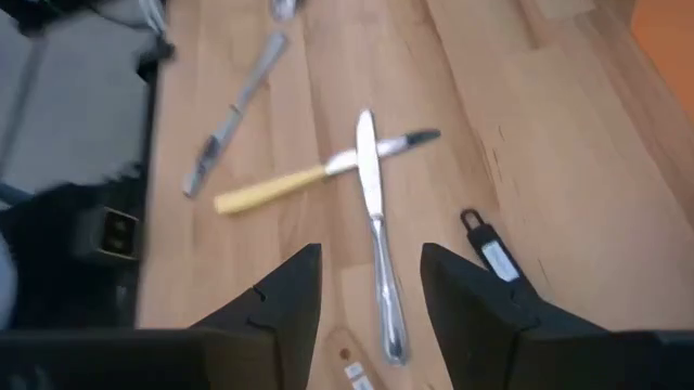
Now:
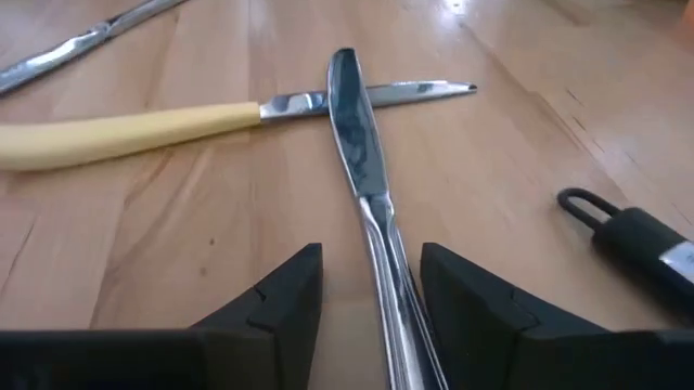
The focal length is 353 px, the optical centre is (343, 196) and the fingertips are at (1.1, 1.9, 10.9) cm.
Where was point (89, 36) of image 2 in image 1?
[232, 121]
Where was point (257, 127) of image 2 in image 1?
[325, 179]
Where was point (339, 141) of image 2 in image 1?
[363, 186]
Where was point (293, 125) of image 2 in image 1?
[342, 175]
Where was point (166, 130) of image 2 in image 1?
[285, 190]
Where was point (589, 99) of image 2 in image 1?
[510, 134]
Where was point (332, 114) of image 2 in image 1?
[359, 168]
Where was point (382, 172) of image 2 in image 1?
[380, 206]
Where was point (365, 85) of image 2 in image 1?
[376, 143]
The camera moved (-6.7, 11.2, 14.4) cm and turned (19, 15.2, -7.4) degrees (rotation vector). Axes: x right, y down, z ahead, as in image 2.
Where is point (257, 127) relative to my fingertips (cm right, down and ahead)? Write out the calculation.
Same point in image 1: (325, 179)
Lens distortion: small
With the camera's turn undone = (325, 179) rotated by (-19, -15.2, 7.4) degrees = (219, 292)
Parallax in y = 292 - 127 = 165 px
Pixels from centre = 292 - 196 = 96 px
Depth = (focal length · move down - pixels from centre · move ahead) / parallax = (353 · 11.2 - 96 · 14.4) / 165 = (3953.6 - 1382.4) / 165 = 2571.2 / 165 = 15.6 cm
Right of the camera = (x - centre x) · depth / focal length = (257 - 343) · 15.6 / 353 = -3.8 cm
Down from the camera = (y - centre y) · depth / focal length = (127 - 196) · 15.6 / 353 = -3.0 cm
Offset = (right, down, depth) - fingertips = (-3.8, -3.0, 15.6) - (1.1, 1.9, 10.9) = (-4.9, -4.9, 4.7) cm
Between the fingers? no
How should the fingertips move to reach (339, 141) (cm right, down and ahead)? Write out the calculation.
Same point in image 1: (363, 186)
Lens distortion: small
With the camera's turn undone = (363, 186) rotated by (-19, -15.2, 7.4) degrees = (259, 304)
Parallax in y = 304 - 141 = 163 px
Pixels from centre = 304 - 196 = 108 px
Depth = (focal length · move down - pixels from centre · move ahead) / parallax = (353 · 11.2 - 108 · 14.4) / 163 = (3953.6 - 1555.2) / 163 = 2398.4 / 163 = 14.7 cm
Right of the camera = (x - centre x) · depth / focal length = (339 - 343) · 14.7 / 353 = -0.2 cm
Down from the camera = (y - centre y) · depth / focal length = (141 - 196) · 14.7 / 353 = -2.3 cm
Offset = (right, down, depth) - fingertips = (-0.2, -2.3, 14.7) - (1.1, 1.9, 10.9) = (-1.3, -4.2, 3.8) cm
Between the fingers? no
